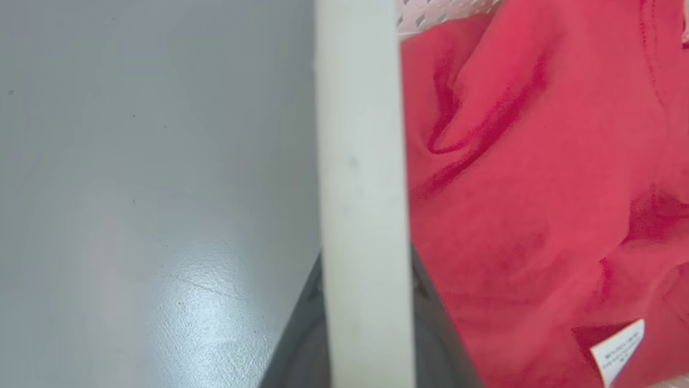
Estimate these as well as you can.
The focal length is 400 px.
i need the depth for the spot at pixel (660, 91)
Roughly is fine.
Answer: 13 cm.
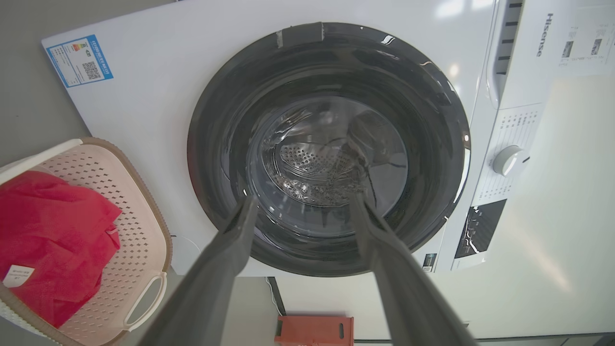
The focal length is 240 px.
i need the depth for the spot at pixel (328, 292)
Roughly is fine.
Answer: 126 cm.
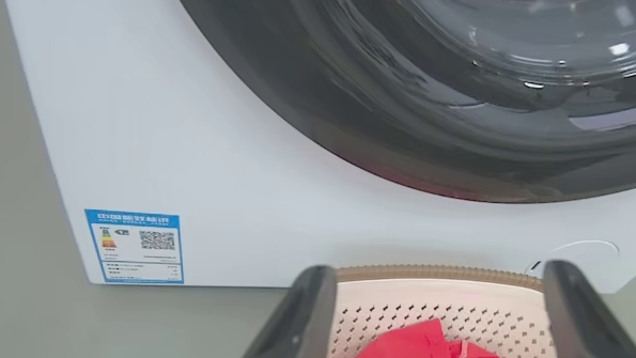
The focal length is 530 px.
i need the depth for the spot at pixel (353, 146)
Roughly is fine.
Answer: 35 cm.
